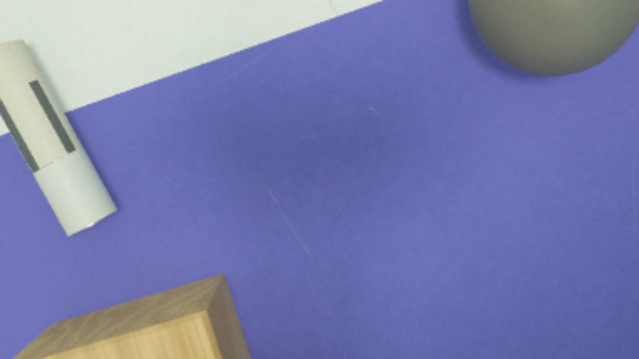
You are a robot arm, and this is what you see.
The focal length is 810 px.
Taking 10 centimeters as the threshold, is the point at (93, 150) beyond it from the camera? (yes/no) Answer: Yes.
Taking 40 centimeters as the threshold, is the point at (171, 284) beyond it from the camera? (yes/no) Answer: No.
Taking 50 centimeters as the threshold, is the point at (76, 113) beyond it from the camera? (yes/no) Answer: No.
Taking 30 centimeters as the threshold, is the point at (602, 163) beyond it from the camera? (yes/no) Answer: No.
Taking 13 centimeters as the threshold, is the battery located at (44, 135) beyond it from the camera? (yes/no) Answer: Yes.
Taking 9.5 centimeters as the threshold, is the point at (158, 133) beyond it from the camera? (yes/no) Answer: Yes.
What's the camera's distance to the point at (114, 34)? Tell me briefly. Answer: Roughly 21.1 centimeters.
How far off is the point at (351, 140) from whoever took this picture? Tell me briefly. Answer: Depth: 21.4 centimeters.
